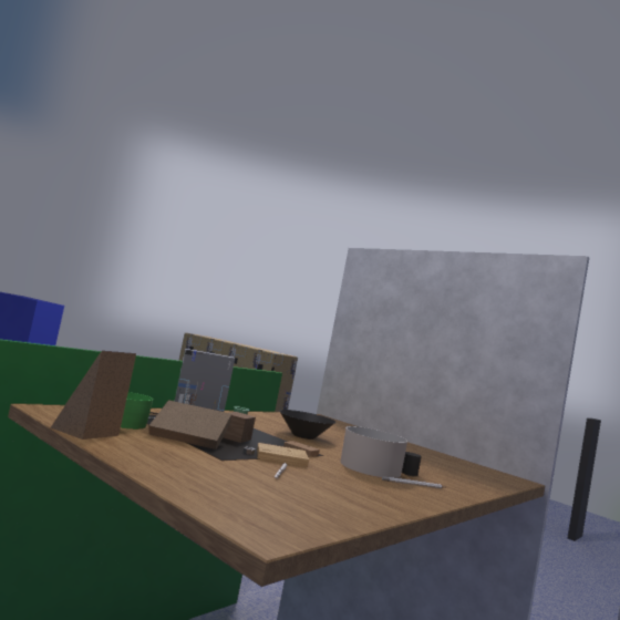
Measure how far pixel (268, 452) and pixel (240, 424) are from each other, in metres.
roughly 0.132 m
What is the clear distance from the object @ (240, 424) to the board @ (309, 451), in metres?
roughly 0.075 m
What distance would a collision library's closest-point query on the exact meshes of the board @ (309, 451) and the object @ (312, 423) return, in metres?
roughly 0.091 m
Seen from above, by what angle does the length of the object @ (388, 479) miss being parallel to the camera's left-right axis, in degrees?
roughly 13 degrees
